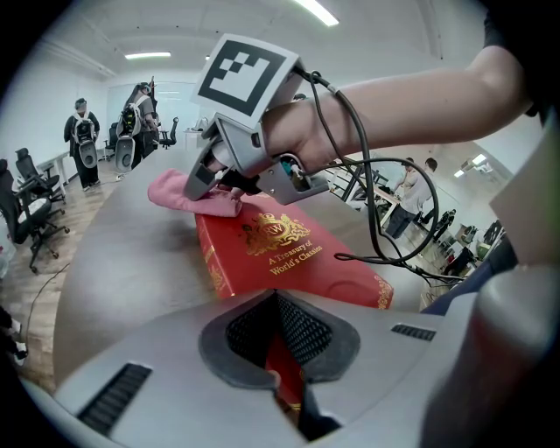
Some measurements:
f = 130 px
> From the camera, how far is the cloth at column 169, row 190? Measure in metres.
It's roughly 0.151 m from the lens.
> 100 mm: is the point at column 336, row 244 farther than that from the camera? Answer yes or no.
yes
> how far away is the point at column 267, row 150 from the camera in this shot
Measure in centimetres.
About 9.5 cm.
